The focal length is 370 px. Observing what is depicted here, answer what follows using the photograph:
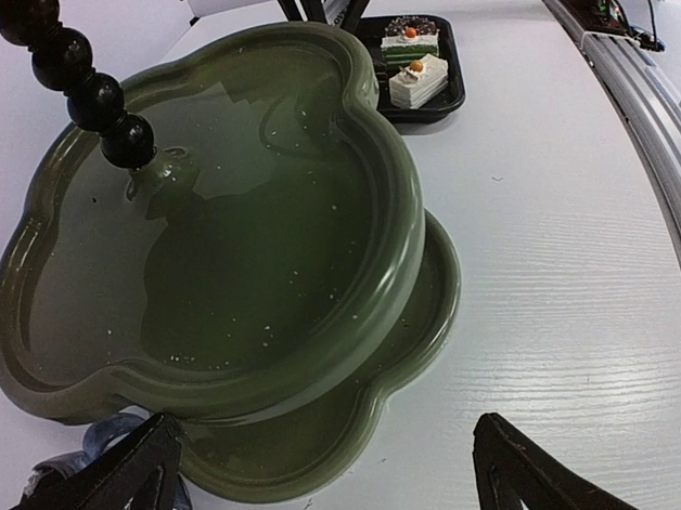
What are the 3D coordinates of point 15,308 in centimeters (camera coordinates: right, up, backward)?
(-16.0, -2.7, -13.2)

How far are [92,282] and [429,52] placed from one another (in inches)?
15.47

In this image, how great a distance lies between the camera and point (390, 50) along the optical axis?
0.372m

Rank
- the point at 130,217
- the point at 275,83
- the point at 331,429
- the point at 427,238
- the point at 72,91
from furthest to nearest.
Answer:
1. the point at 427,238
2. the point at 331,429
3. the point at 275,83
4. the point at 130,217
5. the point at 72,91

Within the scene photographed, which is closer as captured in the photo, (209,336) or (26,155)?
(209,336)

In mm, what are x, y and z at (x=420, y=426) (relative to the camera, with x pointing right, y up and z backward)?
(48, -103, -203)

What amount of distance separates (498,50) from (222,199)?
1.397 feet

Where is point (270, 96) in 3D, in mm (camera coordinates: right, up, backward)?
(-35, 80, -173)

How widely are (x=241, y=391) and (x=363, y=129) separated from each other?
0.098 m

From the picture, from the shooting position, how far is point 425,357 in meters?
0.221

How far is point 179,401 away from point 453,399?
16.9 centimetres

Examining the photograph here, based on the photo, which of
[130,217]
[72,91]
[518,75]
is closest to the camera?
[72,91]

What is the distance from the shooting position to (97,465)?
0.060 meters

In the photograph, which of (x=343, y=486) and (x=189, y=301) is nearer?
(x=189, y=301)

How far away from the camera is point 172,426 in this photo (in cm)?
9.0

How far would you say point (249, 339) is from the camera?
4.46 inches

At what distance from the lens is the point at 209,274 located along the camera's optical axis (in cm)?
13.0

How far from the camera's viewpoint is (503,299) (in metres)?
0.234

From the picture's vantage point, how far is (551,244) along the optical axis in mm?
247

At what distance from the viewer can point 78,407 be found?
0.098 metres

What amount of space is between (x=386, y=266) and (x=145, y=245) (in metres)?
0.105

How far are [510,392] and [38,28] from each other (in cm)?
28.4

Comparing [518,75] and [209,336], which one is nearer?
[209,336]
